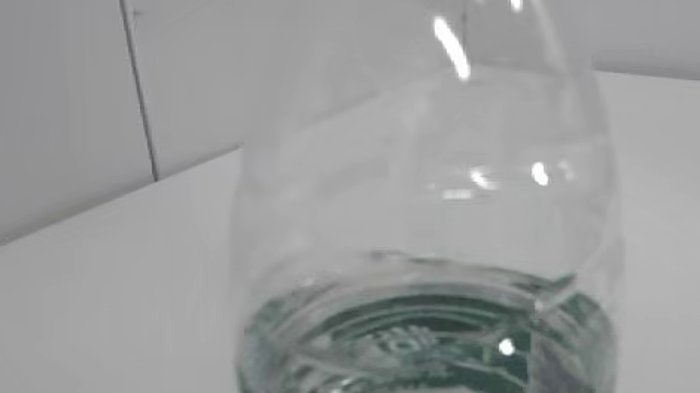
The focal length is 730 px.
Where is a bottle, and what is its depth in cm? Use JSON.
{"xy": [429, 256], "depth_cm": 33.6}
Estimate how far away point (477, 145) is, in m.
0.472
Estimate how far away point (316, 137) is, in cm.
48.5
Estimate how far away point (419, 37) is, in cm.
60.8
